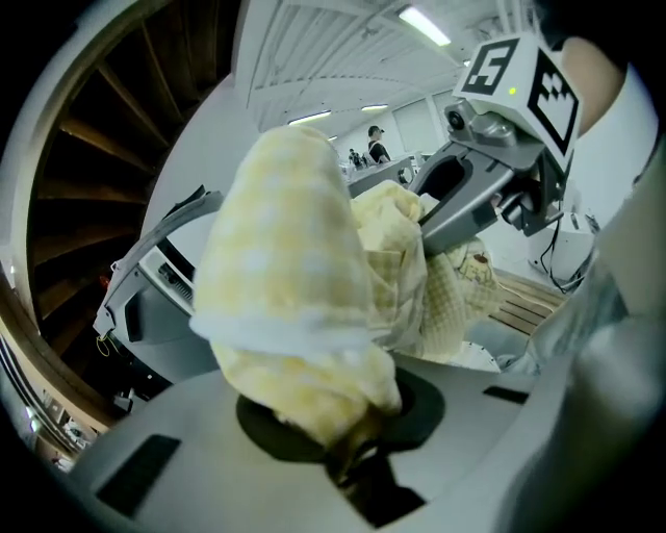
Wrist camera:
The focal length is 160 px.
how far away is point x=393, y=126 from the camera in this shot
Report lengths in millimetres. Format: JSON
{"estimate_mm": 4224}
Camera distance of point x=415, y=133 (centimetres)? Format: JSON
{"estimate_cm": 406.8}
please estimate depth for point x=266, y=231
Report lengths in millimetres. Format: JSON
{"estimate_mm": 53}
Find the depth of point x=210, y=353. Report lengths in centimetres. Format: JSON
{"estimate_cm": 40.6}
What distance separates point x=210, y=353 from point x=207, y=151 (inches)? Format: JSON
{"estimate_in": 69.6}
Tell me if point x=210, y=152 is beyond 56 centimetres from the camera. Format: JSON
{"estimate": true}
